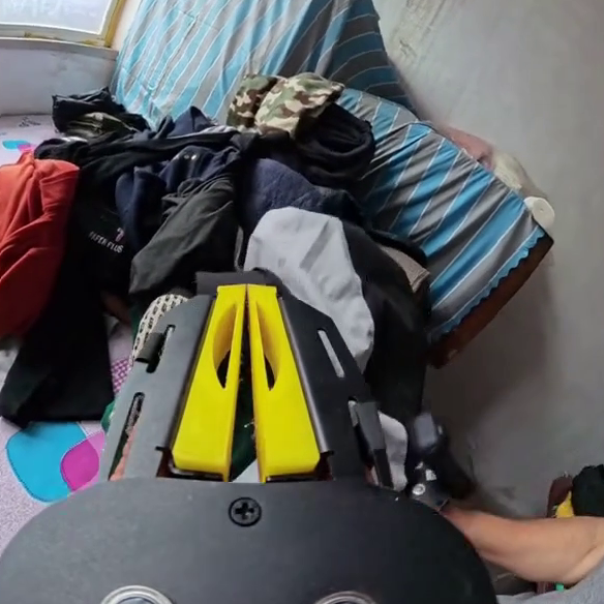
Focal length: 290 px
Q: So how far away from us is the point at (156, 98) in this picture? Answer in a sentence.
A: The depth of the point at (156, 98) is 993 millimeters.
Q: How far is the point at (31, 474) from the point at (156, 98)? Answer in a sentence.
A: The real-world distance between the point at (31, 474) and the point at (156, 98) is approximately 1414 millimeters.
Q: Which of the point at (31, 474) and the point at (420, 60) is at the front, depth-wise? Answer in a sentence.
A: Weighing the point at (31, 474) against the point at (420, 60) for camera distance, the nearer is the point at (31, 474).
